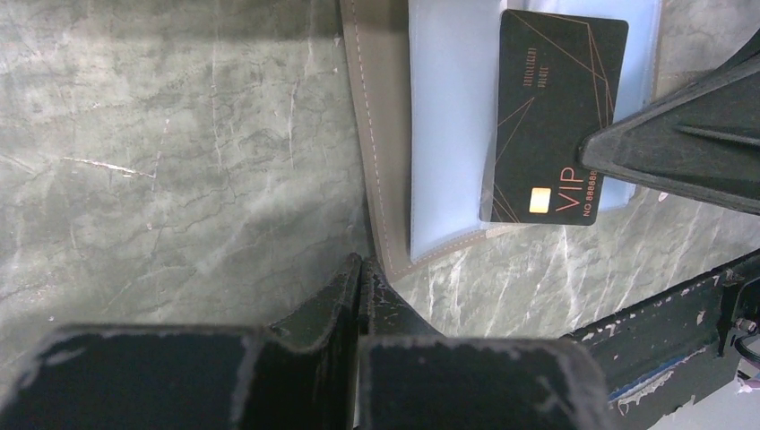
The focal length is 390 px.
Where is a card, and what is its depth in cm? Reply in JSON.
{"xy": [560, 51], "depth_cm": 15.5}
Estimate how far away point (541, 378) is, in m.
0.03
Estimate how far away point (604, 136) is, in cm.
15.8
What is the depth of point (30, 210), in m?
0.10
